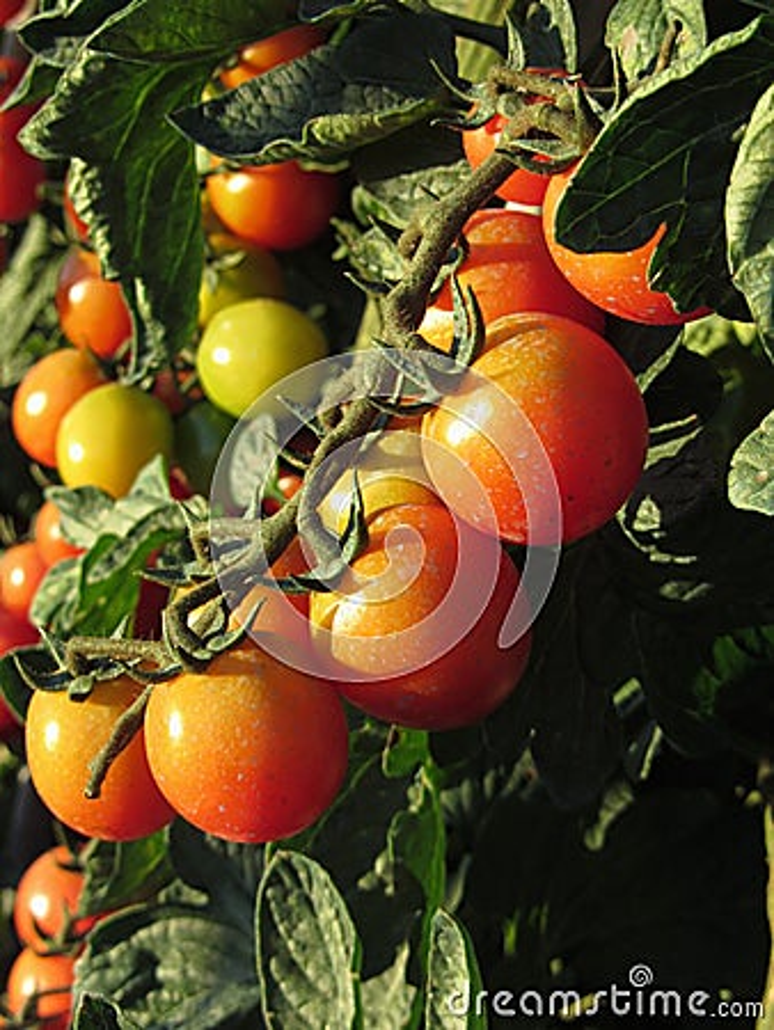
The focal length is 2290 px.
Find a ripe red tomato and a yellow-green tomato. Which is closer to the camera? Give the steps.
Ripe red tomato: at (539, 433), depth: about 34.3 cm
Yellow-green tomato: at (255, 351), depth: about 51.3 cm
Comparison: 34.3 < 51.3
Answer: ripe red tomato
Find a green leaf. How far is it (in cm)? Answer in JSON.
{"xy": [333, 94], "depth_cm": 41.0}
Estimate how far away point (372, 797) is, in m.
0.454
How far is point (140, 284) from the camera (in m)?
0.460
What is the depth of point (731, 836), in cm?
51.2
